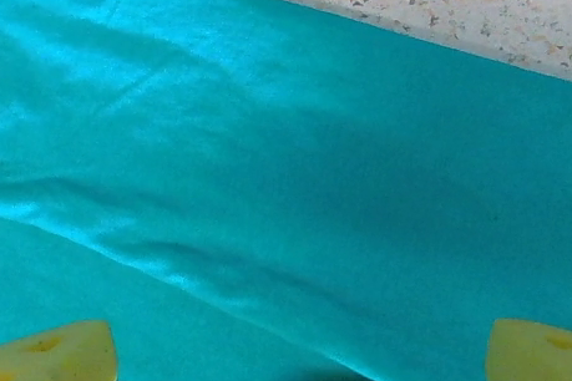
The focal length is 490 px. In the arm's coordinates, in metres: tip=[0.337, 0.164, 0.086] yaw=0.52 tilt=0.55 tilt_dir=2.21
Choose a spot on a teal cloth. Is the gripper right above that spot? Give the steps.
Teal cloth: pixel (299, 202)
Where the gripper would land: (314, 284)
Gap right in the image ≈ -0.005 m
Gap up in the image ≈ 0.027 m
Image right, in the arm's axes = (cos(yaw), sin(yaw)) = (cos(0.52), sin(0.52)) = (0.868, 0.497)
Image up, in the arm's axes = (-sin(yaw), cos(yaw)) = (-0.497, 0.868)
Move = gap right · image right + gap up · image up = -0.005 · (0.868, 0.497) + 0.027 · (-0.497, 0.868) = (-0.018, 0.021) m
Target = tip + move = (0.337, 0.164) + (-0.018, 0.021) = (0.319, 0.185) m
Distance to move = √((-0.018)² + 0.021²) = 0.028 m
Lined up (within 0.02 m)? 0.028 ≥ 0.02, so no
